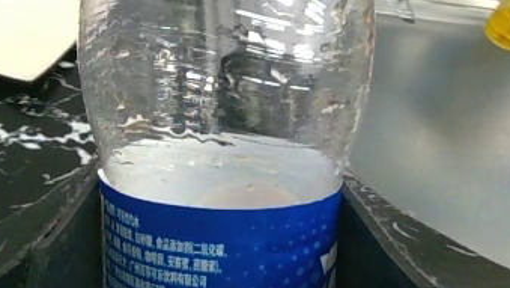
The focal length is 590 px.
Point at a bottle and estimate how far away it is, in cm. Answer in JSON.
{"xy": [227, 2], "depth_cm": 9.4}
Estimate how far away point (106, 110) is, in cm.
10.5
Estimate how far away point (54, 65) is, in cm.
66.1
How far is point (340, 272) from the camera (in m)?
0.13
